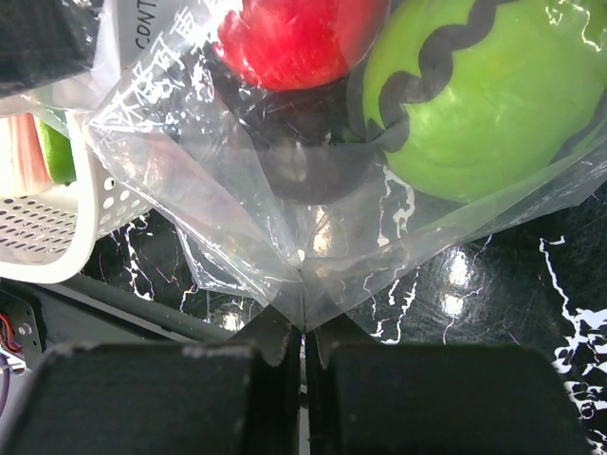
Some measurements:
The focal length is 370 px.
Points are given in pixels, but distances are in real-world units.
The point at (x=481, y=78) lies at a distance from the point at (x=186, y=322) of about 28.6cm.
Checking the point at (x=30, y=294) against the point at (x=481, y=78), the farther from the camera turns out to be the point at (x=30, y=294).
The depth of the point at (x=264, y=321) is 9.3cm.
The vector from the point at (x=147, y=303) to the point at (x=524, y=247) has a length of 29.4cm.
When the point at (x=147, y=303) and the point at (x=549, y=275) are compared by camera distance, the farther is the point at (x=147, y=303).
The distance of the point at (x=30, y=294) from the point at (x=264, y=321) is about 43.4cm.
